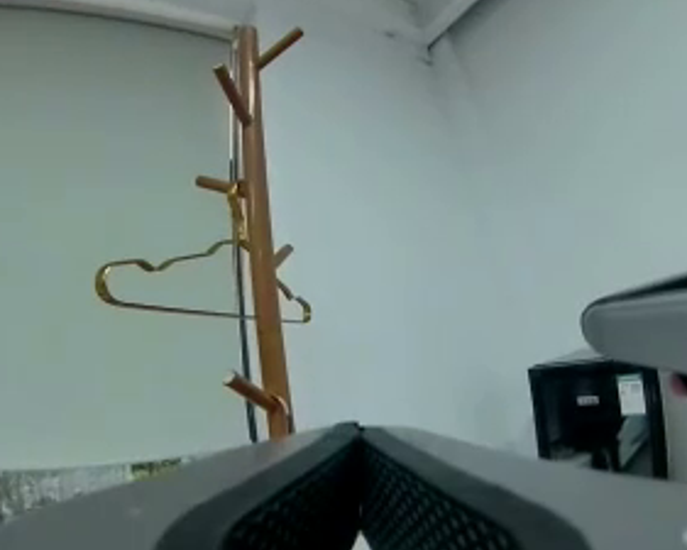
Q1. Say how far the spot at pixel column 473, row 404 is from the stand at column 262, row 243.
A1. 1.23 metres

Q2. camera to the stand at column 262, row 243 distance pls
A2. 0.46 metres

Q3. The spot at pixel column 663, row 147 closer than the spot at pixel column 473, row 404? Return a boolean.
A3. True

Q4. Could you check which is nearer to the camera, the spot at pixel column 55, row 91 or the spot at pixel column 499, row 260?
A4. The spot at pixel column 55, row 91

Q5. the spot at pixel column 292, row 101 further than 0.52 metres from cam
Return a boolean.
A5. True

